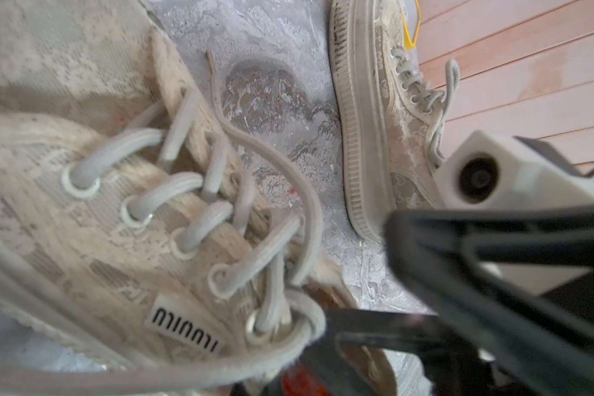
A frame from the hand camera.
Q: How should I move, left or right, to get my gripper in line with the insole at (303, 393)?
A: To line up with the insole at (303, 393), the gripper must shift right.
